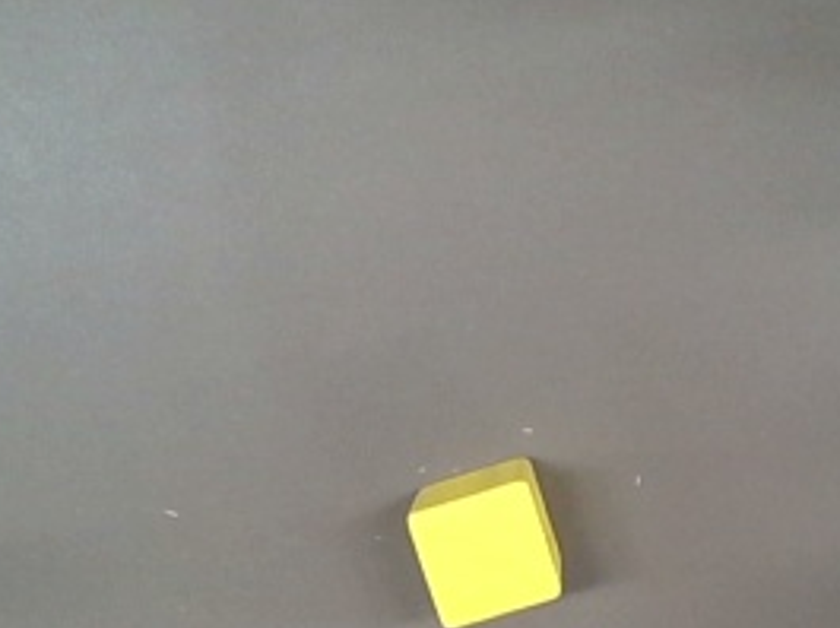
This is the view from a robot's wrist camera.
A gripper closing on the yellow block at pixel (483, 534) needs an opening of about 2.0 inches.
